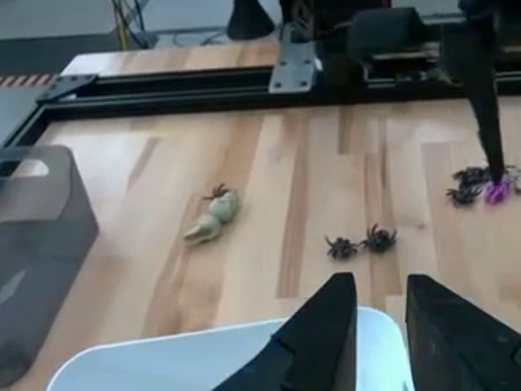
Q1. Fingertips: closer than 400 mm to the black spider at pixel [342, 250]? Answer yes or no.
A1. Yes.

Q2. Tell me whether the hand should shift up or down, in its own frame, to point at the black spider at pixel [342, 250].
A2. Down.

